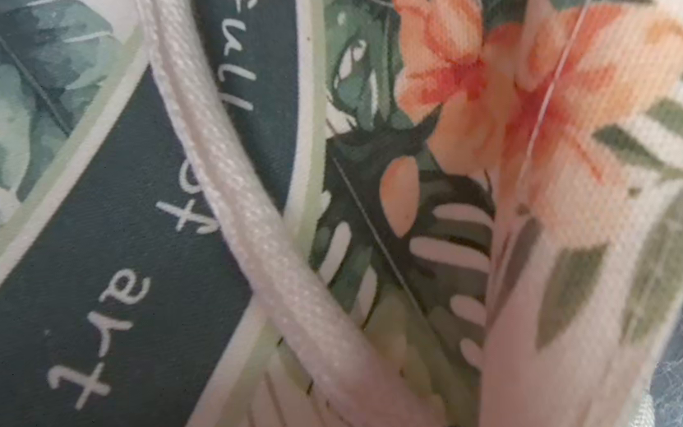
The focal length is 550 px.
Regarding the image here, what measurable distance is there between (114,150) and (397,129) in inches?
3.85

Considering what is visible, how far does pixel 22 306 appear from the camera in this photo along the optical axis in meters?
0.195

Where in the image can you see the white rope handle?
(221, 127)

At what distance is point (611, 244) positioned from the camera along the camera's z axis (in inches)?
2.88

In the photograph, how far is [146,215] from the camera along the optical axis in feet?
0.599

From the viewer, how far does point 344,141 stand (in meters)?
0.142

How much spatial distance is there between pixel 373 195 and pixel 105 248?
0.090 m

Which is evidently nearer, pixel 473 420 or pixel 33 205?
pixel 473 420

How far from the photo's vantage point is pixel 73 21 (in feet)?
0.685

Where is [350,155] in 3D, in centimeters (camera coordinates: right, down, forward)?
(0.3, -1.4, 14.0)

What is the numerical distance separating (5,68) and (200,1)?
0.084 meters

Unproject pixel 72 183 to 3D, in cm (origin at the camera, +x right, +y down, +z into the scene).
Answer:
(-7.6, -1.0, 19.4)

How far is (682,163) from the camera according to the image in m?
0.069

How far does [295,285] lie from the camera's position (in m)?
0.148

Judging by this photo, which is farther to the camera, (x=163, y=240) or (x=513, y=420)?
(x=163, y=240)

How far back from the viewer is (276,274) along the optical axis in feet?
0.496

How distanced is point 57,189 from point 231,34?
0.236ft
